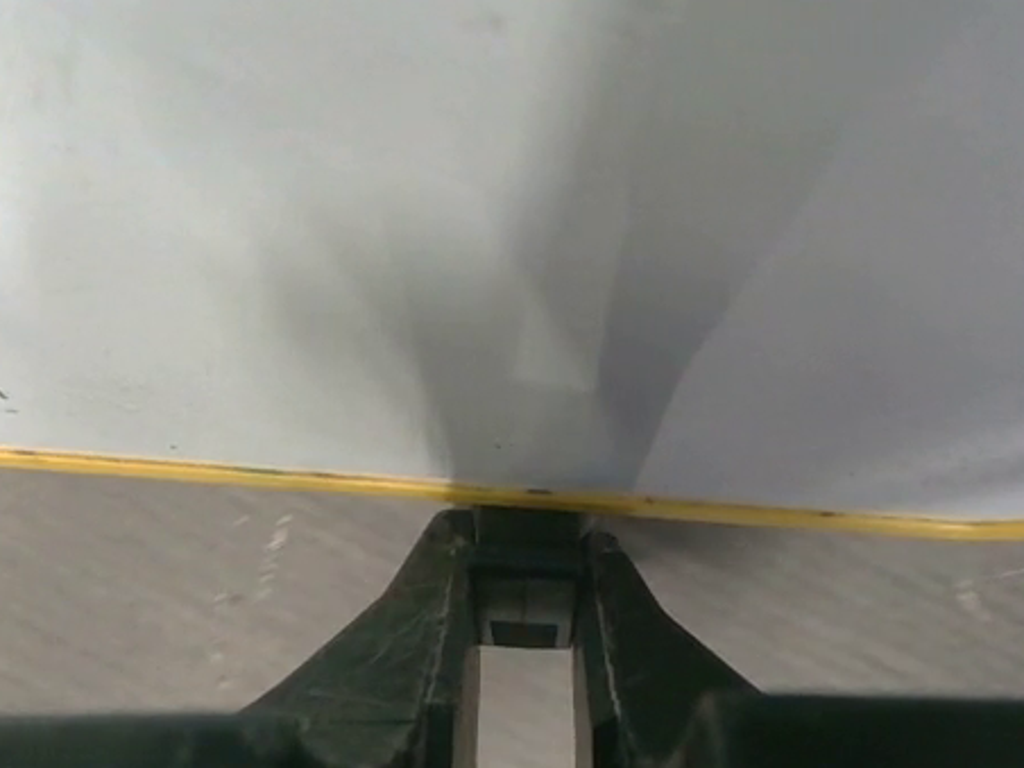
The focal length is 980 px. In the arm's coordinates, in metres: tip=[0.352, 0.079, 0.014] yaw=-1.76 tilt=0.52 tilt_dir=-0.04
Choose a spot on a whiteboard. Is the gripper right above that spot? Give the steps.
Whiteboard: at (927, 198)
Going straight down, the gripper lands at: (532, 550)
Error right in the image ≈ 0.037 m
Error up in the image ≈ 0.060 m
Image right, in the arm's axes = (cos(yaw), sin(yaw)) = (cos(-1.76), sin(-1.76)) = (-0.188, -0.982)
Image up, in the arm's axes = (-sin(yaw), cos(yaw)) = (0.982, -0.188)
Move = error right × image right + error up × image up = 0.037 × (-0.188, -0.982) + 0.060 × (0.982, -0.188) = (0.052, -0.048) m
Target = tip + move = (0.352, 0.079) + (0.052, -0.048) = (0.404, 0.031) m
Distance to move = √(0.052² + (-0.048)²) = 0.071 m
Lined up (within 0.02 m)? 0.071 ≥ 0.02, so no
